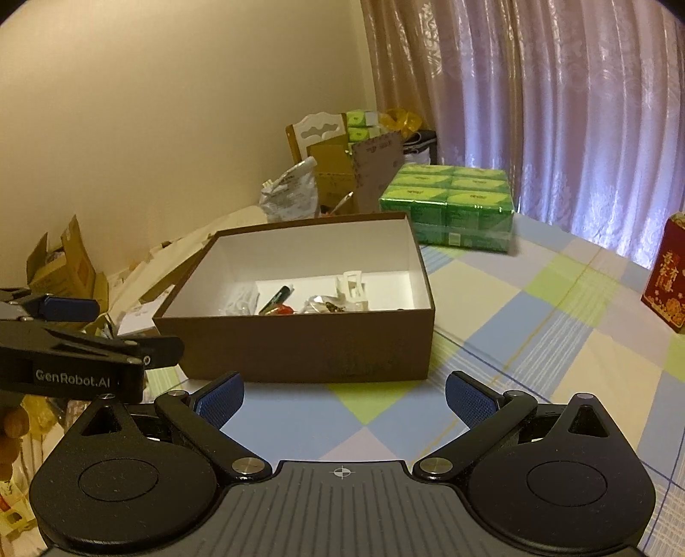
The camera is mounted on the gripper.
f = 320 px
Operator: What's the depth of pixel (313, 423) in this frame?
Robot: It's 13.7 in away.
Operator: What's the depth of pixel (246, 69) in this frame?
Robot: It's 54.1 in away.
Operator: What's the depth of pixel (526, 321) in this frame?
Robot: It's 16.7 in away.
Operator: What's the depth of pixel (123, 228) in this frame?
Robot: It's 53.8 in away.
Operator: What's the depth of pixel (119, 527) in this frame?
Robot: It's 1.3 in away.
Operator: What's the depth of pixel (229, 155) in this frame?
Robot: It's 61.6 in away.
